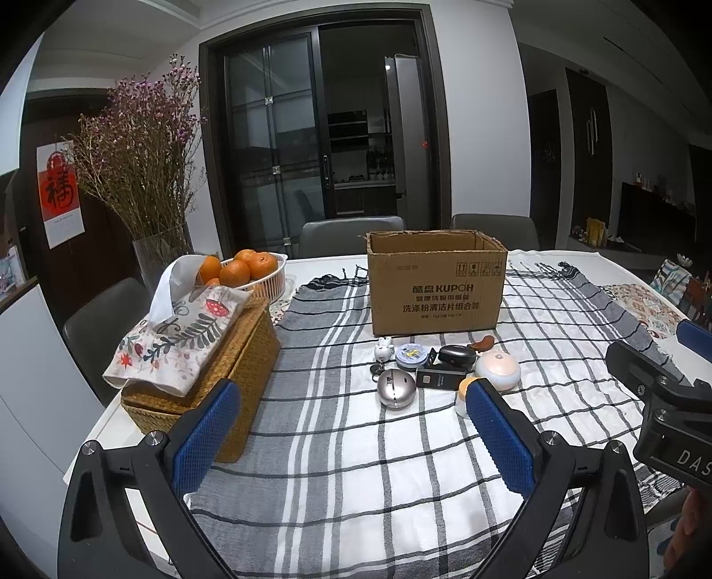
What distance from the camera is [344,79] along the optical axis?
2.689 meters

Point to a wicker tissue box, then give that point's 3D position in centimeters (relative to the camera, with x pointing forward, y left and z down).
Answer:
(212, 367), at (28.8, 16.6, 7.7)

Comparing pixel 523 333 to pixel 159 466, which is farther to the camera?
pixel 523 333

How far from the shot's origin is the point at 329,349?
0.455 meters

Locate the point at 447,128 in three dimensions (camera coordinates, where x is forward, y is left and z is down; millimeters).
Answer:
(1300, -559, -1027)

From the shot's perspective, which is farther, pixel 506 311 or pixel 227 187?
pixel 227 187

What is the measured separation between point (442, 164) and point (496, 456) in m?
1.673

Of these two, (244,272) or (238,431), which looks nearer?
(238,431)

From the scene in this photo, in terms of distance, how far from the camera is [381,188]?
3304 mm

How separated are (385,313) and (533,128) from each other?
3593 millimetres

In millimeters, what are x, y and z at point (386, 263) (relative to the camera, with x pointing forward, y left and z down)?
(408, -51, -59)

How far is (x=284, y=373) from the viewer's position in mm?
411

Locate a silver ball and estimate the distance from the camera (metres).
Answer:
(395, 387), 0.329 metres

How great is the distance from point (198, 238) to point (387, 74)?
5.712 ft

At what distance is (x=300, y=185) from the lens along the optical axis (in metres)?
1.632

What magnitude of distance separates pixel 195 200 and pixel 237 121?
2.012 feet

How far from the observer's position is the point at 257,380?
0.354 meters

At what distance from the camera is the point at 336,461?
269 millimetres

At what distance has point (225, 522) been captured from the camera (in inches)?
7.65
